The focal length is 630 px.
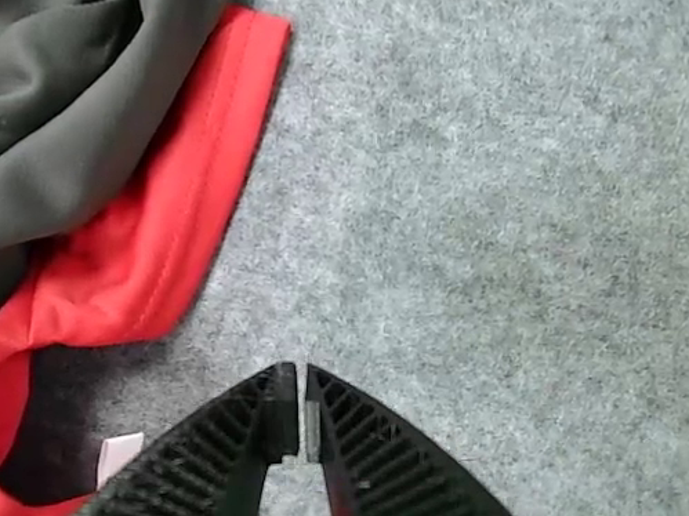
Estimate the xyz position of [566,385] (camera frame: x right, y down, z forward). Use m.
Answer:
(0.067, 0.038, 0.191)

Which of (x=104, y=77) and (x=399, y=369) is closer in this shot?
(x=104, y=77)

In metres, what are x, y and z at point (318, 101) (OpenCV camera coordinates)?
(-0.008, -0.047, 0.189)

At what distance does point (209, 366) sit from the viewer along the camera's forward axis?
190mm

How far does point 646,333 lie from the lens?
0.191 meters

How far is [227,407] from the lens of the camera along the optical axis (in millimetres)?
115

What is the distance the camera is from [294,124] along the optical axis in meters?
0.189

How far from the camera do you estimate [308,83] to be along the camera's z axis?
7.43 inches

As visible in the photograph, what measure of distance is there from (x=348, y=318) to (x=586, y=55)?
10.4cm

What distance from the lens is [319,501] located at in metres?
0.190

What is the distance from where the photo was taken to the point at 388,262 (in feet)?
0.623

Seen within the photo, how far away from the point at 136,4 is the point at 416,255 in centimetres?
10.6

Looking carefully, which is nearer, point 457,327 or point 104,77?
point 104,77

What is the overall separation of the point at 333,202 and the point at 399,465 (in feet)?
0.344

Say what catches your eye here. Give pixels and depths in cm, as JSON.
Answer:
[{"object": "red shirt", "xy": [173, 232], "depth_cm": 17.6}, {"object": "dark grey shirt", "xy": [21, 80], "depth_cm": 16.2}]

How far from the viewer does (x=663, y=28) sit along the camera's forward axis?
190 millimetres

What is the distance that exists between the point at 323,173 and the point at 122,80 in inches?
2.43
